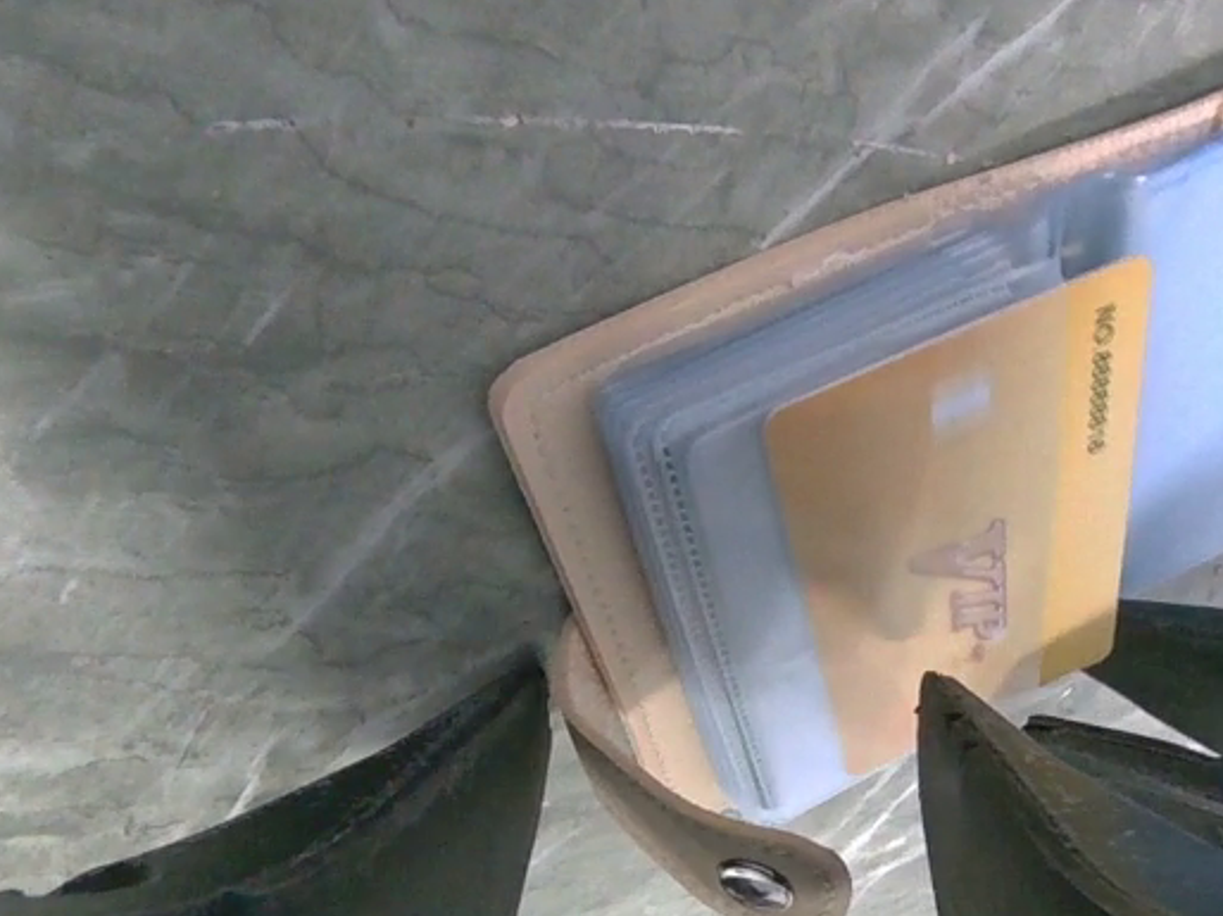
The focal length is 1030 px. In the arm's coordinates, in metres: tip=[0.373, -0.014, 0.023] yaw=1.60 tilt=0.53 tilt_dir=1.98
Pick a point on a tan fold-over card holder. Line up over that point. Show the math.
Tan fold-over card holder: at (619, 693)
Where the gripper would land: (724, 687)
Gap right in the image ≈ -0.013 m
Gap up in the image ≈ -0.002 m
Image right, in the arm's axes = (cos(yaw), sin(yaw)) = (cos(1.60), sin(1.60)) = (-0.029, 1.000)
Image up, in the arm's axes = (-sin(yaw), cos(yaw)) = (-1.000, -0.029)
Move = gap right × image right + gap up × image up = -0.013 × (-0.029, 1.000) + (-0.002) × (-1.000, -0.029) = (0.002, -0.013) m
Goal = tip + move = (0.373, -0.014) + (0.002, -0.013) = (0.375, -0.027) m
Length of the move = √(0.002² + (-0.013)²) = 0.013 m
Lined up before the move (within 0.02 m)? 0.013 < 0.02, so yes
